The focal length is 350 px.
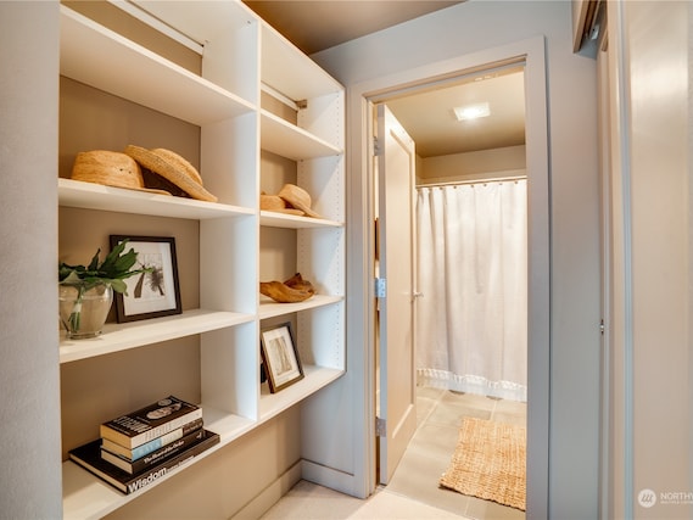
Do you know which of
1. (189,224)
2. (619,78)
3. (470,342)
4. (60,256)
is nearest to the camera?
(619,78)

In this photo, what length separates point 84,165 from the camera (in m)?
0.88

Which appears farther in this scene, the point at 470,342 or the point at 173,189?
the point at 470,342

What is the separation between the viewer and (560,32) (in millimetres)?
1412

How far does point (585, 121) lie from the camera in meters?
1.36

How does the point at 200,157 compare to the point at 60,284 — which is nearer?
the point at 60,284

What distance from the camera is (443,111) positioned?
9.21ft

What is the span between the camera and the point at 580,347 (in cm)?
138

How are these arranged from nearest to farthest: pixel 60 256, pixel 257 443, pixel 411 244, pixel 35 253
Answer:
pixel 35 253, pixel 60 256, pixel 257 443, pixel 411 244

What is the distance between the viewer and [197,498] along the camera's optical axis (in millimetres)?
1357

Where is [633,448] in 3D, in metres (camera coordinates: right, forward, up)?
(0.56, 0.69, -0.37)

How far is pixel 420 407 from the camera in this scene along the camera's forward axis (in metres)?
2.88

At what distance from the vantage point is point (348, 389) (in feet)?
6.05

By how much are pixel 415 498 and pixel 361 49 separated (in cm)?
234

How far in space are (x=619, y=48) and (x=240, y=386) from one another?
143 centimetres

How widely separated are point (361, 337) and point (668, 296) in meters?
1.37

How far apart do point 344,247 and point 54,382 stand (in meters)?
1.39

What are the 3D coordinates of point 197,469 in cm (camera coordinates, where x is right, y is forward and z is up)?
(-59, 136, -83)

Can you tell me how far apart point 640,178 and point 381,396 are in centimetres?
158

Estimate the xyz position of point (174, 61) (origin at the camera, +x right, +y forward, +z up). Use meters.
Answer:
(-0.64, 1.27, 0.73)

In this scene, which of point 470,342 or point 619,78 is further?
point 470,342

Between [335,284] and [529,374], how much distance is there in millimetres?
968

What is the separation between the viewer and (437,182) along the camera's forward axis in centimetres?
398
